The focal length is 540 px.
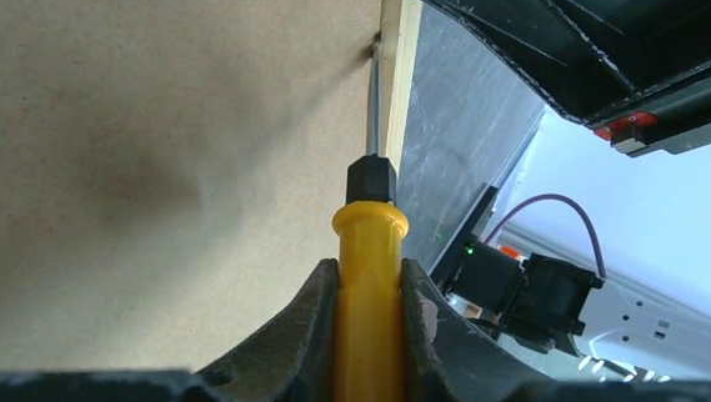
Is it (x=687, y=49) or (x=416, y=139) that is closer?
(x=687, y=49)

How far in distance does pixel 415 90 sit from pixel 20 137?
0.629 ft

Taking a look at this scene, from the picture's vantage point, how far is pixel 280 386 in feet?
0.210

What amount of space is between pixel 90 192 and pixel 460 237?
477 mm

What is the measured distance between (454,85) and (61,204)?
24.3 cm

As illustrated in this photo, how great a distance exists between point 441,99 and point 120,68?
8.71 inches

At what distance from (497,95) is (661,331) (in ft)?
0.808

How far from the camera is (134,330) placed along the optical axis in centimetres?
13.1

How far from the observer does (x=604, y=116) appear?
0.163m

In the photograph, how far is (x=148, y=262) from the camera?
124 mm

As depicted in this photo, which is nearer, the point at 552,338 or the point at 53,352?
the point at 53,352

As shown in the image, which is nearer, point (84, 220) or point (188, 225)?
point (84, 220)

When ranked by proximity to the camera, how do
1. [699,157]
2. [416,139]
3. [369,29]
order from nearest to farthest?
[369,29], [416,139], [699,157]

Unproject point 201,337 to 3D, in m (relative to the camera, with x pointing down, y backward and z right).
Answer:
(0.041, -0.162, -0.045)

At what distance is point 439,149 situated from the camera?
33.6 centimetres

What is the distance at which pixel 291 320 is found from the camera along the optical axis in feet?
0.317

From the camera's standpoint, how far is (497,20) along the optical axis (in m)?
0.160

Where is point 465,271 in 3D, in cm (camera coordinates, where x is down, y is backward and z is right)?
(7.1, -54.3, 11.2)

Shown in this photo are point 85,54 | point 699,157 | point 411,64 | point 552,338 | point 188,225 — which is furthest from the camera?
point 699,157

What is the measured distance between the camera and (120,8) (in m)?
0.089

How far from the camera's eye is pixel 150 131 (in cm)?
10.7

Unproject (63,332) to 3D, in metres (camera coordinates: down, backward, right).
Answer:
(0.027, -0.111, -0.059)

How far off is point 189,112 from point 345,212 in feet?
0.142
